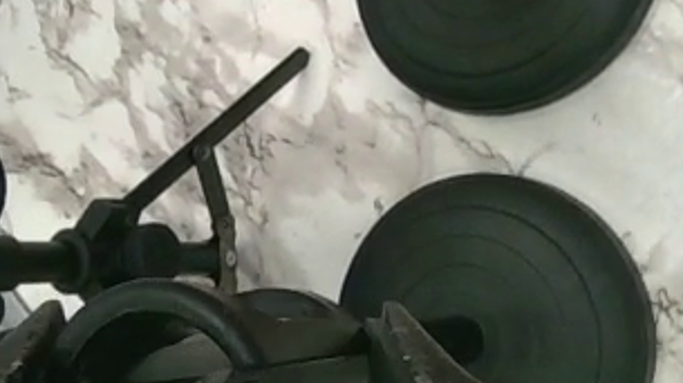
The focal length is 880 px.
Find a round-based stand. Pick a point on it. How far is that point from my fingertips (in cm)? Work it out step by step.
Where the fingertips would meet: at (236, 323), depth ≈ 14.9 cm
Round-based stand: at (511, 269), depth ≈ 28.9 cm
Ahead = object depth − fingertip depth = 28.9 − 14.9 = 14.0 cm
Right of the fingertips ≈ 8.5 cm
Down from the fingertips ≈ 0.1 cm
Straight-line distance = √(ahead² + right² + down²) = √(14.0² + 8.5² + 0.1²) = 16.4 cm
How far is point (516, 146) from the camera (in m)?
0.308
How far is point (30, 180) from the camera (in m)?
0.466
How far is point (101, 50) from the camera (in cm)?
43.5
